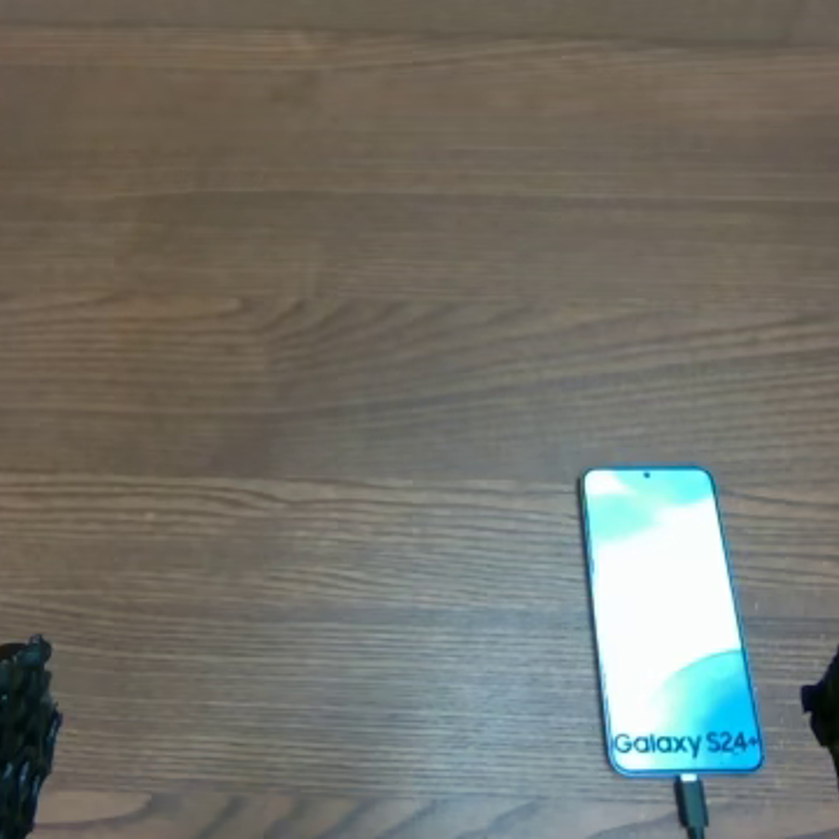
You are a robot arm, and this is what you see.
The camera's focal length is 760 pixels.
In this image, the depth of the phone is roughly 15.3 inches.
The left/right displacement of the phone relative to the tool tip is 5.2 inches right.
